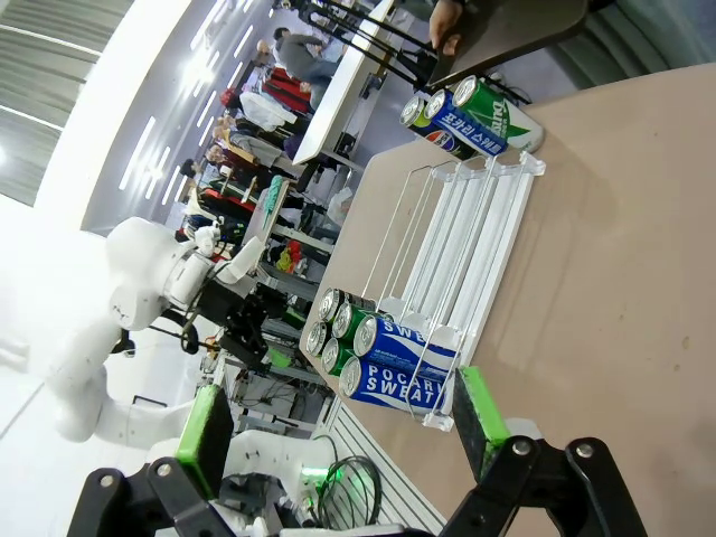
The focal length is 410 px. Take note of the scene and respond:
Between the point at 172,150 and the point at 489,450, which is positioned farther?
the point at 172,150

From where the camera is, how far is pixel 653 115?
0.35 meters

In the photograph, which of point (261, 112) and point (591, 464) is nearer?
point (591, 464)

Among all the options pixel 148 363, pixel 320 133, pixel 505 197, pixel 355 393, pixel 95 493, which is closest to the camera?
pixel 95 493

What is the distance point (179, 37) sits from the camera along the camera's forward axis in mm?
3761

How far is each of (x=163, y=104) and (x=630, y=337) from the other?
5.05 metres

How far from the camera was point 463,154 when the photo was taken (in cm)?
66.8

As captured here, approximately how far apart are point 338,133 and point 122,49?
3159 mm

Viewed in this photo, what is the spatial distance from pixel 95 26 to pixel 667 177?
485.6cm

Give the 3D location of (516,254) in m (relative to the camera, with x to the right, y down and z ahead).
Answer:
(0.203, -0.030, 0.500)

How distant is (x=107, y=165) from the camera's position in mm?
3521

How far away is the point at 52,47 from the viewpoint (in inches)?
113.27

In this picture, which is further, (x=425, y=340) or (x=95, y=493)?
(x=425, y=340)

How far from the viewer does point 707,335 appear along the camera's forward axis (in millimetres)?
245

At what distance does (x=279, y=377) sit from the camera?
3.15 meters

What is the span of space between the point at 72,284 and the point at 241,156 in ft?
7.18

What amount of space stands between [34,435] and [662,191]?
13.435 feet

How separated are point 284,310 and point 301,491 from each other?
586 millimetres

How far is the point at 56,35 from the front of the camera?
2.86 m

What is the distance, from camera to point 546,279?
0.44 m

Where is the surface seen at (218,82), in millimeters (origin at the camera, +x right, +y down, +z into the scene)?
(-1876, -2613, 4799)

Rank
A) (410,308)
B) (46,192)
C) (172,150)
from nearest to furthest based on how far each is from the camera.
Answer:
(410,308) < (46,192) < (172,150)

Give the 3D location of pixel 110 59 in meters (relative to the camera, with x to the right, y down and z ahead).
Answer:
(-2.575, -2.254, 3.224)
